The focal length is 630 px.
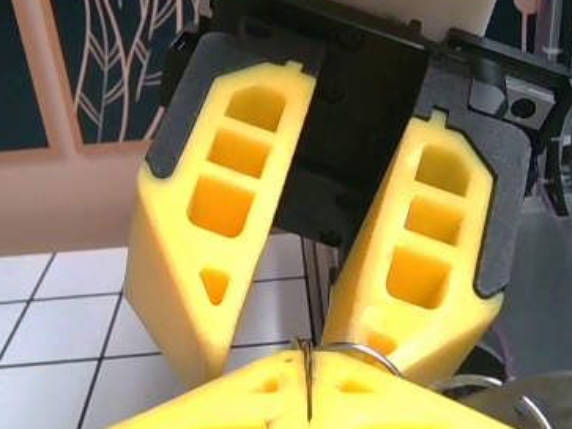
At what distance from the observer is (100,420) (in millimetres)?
533

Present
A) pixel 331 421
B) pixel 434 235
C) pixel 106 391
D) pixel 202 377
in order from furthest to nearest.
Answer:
1. pixel 106 391
2. pixel 434 235
3. pixel 202 377
4. pixel 331 421

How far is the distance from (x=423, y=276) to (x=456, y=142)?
0.032m

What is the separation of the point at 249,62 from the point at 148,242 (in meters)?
0.047

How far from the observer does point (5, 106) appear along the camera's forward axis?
743 mm

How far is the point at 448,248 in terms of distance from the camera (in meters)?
0.119

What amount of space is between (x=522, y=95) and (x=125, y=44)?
0.629m

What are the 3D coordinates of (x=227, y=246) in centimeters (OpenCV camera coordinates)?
(-1.0, 0.5, 11.1)

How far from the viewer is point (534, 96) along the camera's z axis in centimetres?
15.5

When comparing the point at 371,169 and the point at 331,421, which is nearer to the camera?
the point at 331,421

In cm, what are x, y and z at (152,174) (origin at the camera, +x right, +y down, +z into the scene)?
(-2.5, -0.8, 11.5)

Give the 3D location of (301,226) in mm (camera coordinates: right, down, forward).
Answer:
(5, 3, 180)

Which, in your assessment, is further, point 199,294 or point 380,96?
point 380,96

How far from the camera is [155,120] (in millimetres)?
756

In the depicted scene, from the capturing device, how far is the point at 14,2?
2.239 feet

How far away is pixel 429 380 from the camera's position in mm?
114

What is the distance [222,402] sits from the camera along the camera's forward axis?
0.077 meters

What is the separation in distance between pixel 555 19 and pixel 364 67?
0.614 metres

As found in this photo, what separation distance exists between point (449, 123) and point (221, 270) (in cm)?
6.0

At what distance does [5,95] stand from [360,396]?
0.761 metres

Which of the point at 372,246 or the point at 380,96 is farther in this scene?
the point at 380,96

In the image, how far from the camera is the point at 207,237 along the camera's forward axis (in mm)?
111

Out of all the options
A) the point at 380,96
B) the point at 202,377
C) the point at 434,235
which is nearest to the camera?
the point at 202,377
